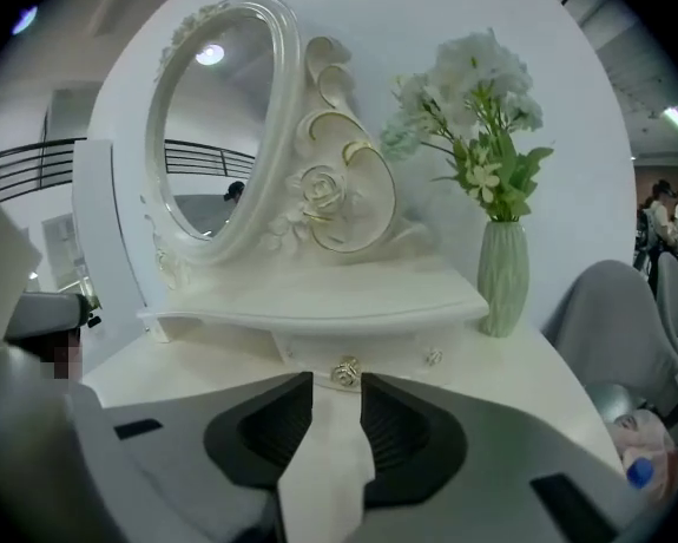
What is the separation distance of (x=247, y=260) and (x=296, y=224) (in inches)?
4.96

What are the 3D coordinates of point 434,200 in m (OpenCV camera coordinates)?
(0.108, -0.082, 0.184)

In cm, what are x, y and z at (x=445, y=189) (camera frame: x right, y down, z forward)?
(11.9, -9.3, 17.6)

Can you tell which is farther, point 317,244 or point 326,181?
point 317,244

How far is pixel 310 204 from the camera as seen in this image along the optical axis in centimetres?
20.9

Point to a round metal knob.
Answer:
(344,371)

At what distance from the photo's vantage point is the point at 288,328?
0.407 ft

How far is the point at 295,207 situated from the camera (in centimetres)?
22.9

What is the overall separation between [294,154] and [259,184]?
0.064m

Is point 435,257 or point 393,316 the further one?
point 435,257

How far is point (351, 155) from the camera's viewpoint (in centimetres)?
18.6

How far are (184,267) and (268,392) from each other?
44.9cm

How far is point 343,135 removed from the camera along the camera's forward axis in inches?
7.19

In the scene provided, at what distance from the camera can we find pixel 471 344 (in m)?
0.167

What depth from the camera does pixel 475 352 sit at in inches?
6.24

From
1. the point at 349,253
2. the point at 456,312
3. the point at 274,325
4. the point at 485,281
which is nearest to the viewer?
the point at 456,312

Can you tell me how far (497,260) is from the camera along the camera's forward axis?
0.144 meters

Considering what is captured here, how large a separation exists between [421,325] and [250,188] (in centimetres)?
26.8
